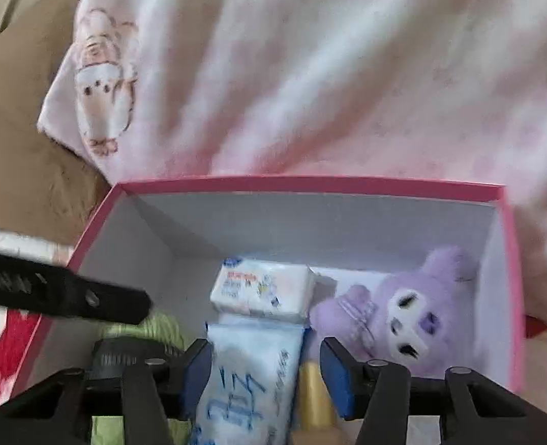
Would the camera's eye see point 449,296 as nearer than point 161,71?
Yes

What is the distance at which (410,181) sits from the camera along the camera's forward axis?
21.0 centimetres

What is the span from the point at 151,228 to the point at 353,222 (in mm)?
183

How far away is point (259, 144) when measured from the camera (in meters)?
0.28

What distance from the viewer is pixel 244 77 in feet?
0.84

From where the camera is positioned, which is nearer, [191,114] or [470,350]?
[470,350]

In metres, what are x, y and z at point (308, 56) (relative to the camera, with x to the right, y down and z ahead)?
(0.023, -0.110, 0.234)

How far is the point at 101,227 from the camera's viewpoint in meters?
0.28

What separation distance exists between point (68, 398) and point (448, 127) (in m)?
0.24

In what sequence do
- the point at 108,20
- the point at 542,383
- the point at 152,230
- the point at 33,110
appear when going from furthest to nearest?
the point at 33,110, the point at 152,230, the point at 108,20, the point at 542,383

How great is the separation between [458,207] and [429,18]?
0.379 feet

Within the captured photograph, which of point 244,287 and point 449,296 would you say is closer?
point 449,296

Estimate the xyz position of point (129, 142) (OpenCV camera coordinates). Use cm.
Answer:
(-12.6, -7.2, 31.4)

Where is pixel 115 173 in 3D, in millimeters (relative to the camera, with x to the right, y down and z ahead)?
(-151, -49, 342)

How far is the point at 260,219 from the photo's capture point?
0.919ft

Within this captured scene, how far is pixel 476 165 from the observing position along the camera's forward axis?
0.22 metres

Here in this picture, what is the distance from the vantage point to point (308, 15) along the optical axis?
219 mm

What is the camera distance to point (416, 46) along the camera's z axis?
200mm

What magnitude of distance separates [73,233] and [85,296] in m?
0.30

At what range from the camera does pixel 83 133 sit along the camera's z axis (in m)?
0.34

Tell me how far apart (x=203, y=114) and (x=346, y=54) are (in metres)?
0.12

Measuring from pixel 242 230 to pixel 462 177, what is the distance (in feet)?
0.56

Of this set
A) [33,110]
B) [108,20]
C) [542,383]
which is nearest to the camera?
[542,383]
